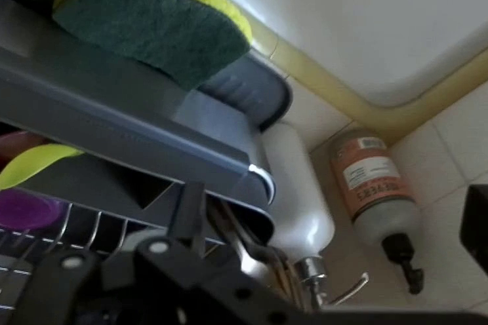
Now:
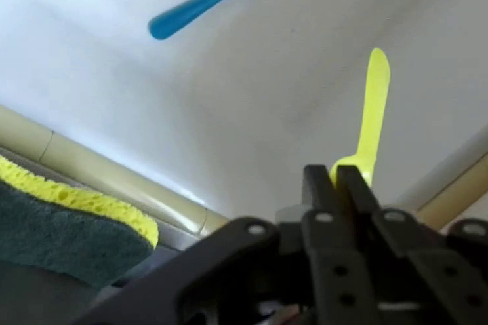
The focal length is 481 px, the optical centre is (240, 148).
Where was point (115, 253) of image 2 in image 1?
[212, 49]
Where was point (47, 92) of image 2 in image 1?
out of view
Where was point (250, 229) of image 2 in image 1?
on the gripper
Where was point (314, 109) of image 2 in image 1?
out of view
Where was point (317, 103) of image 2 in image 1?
out of view
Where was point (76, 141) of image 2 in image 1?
out of view
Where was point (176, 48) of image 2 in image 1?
out of view
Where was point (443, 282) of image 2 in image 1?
on the gripper
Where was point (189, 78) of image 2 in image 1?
out of view
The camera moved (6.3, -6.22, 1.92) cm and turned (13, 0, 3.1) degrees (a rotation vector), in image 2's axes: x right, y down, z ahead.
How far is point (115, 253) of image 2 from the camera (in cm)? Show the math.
Match in image 1: (212, 49)
Lens distortion: small
Corrected for the turn = (212, 49) rotated by (-13, 0, -3.1) degrees = (210, 161)
Parallax in x = 210 - 115 = 95 px
Pixels from centre = 210 - 240 = -30 px
Depth = (focal length * move right - pixels from centre * move ahead) / parallax = (481 * 6.3 - (-30) * 1.92) / 95 = (3030.3 - (-57.6)) / 95 = 3087.9 / 95 = 32.5 cm
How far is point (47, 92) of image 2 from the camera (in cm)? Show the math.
Match in image 1: out of view, so can't triangulate
Estimated depth ≈ 37.8 cm
